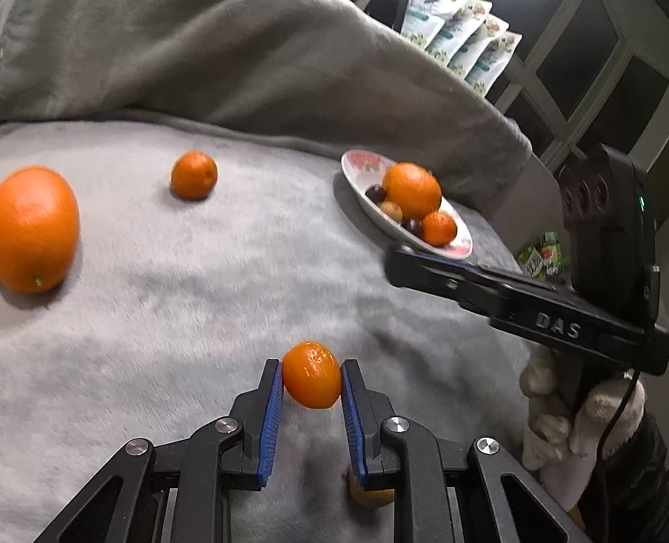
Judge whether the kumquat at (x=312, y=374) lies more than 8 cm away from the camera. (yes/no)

yes

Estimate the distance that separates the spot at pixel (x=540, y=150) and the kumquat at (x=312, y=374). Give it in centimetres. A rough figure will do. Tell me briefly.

Straight line: 216 cm.

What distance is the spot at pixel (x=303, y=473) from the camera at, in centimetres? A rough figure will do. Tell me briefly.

Maybe 11 cm.

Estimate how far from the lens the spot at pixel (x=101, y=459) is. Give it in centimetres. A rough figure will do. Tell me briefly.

7 cm from the camera.

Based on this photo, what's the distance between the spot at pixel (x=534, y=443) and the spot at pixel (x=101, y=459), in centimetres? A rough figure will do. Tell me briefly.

Around 24 cm, point to point.

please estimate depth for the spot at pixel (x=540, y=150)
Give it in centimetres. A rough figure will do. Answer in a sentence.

The spot at pixel (x=540, y=150) sits about 152 cm away.

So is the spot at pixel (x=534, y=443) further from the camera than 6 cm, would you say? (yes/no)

yes

